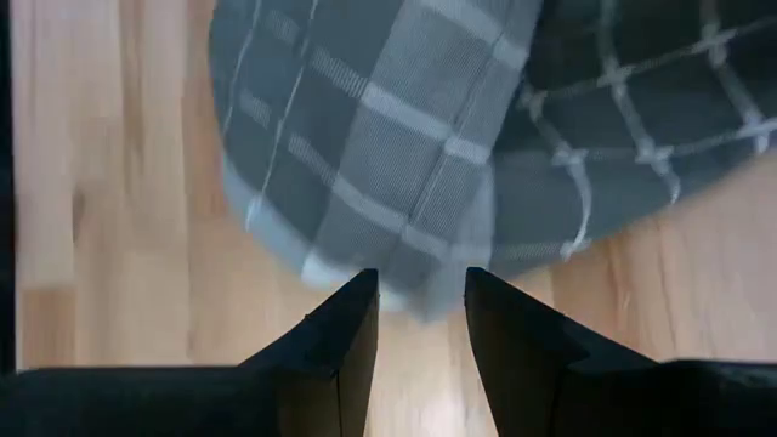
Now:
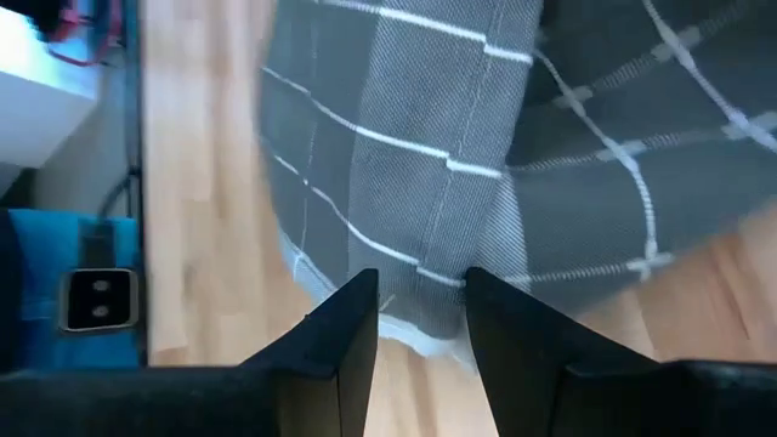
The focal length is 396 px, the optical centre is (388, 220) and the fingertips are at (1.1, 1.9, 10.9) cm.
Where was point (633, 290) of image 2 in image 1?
[550, 264]
